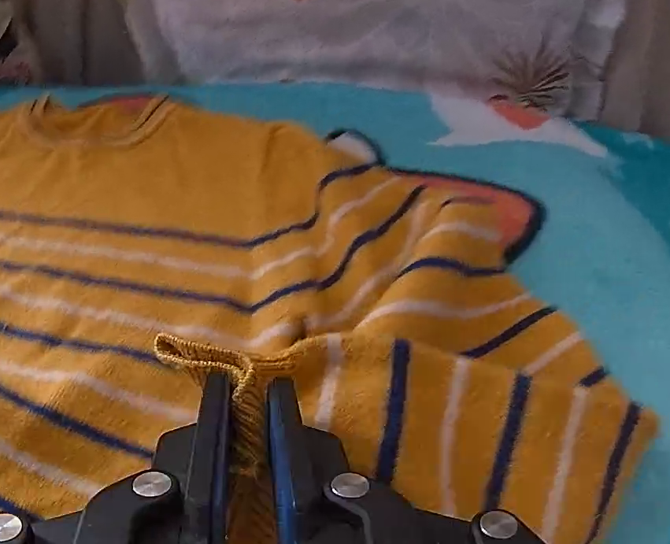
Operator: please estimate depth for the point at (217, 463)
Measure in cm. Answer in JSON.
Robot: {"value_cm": 8.0}
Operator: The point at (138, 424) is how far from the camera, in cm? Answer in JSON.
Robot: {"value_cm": 16.5}
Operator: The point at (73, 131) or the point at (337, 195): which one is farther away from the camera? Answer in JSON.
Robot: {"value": "point at (73, 131)"}
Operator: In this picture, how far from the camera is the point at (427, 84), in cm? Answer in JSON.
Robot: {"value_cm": 39.8}
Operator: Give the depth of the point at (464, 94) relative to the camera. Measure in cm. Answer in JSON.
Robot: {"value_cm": 40.4}
